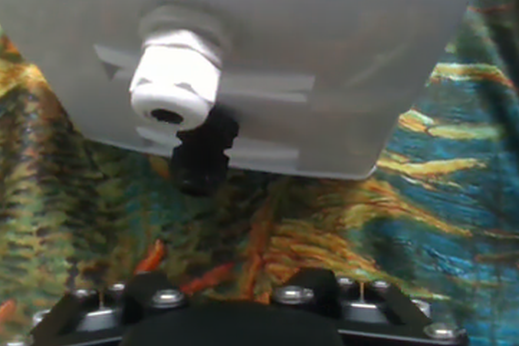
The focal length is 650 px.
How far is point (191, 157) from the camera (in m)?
0.280
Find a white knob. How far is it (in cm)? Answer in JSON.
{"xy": [177, 73], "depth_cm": 19.8}
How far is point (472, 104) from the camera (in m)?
0.374
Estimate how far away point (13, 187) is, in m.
0.350
